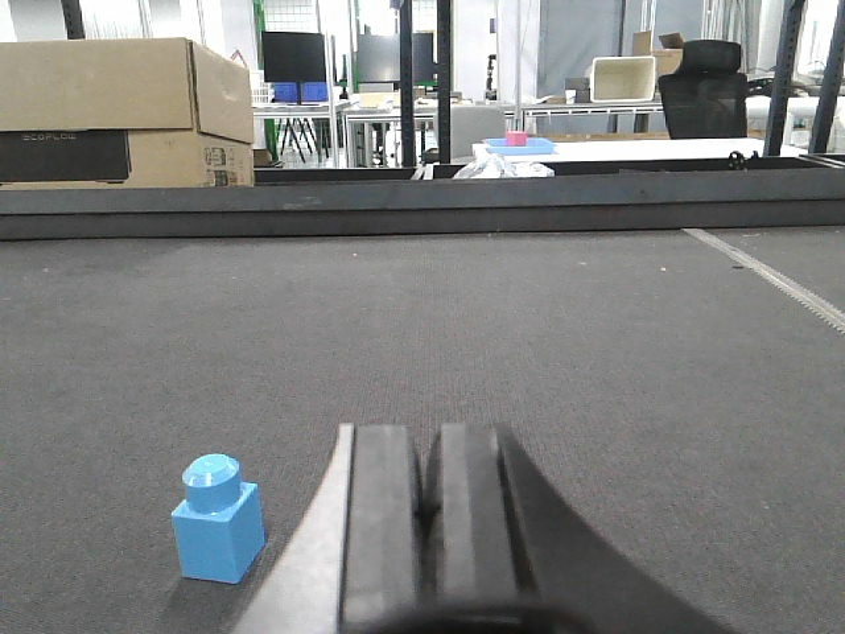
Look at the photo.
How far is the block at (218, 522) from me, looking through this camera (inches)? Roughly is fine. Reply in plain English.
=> From the viewpoint of this photo, the block at (218, 522) is 13 inches away.
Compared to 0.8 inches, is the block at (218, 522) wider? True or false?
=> True
